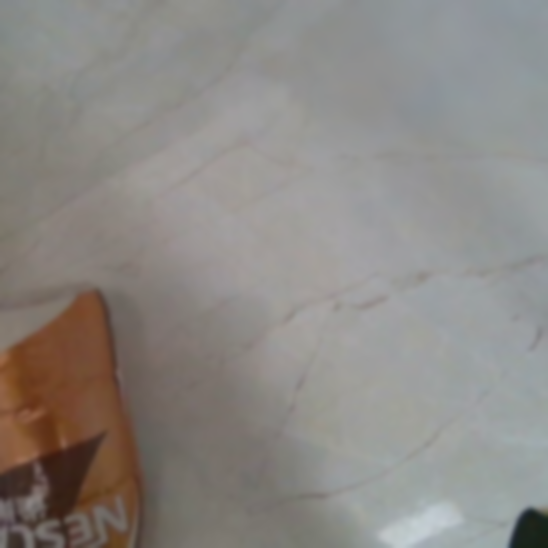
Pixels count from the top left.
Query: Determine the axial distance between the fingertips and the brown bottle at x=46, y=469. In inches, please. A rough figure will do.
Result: 3 inches
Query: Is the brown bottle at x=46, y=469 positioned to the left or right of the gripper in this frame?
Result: left
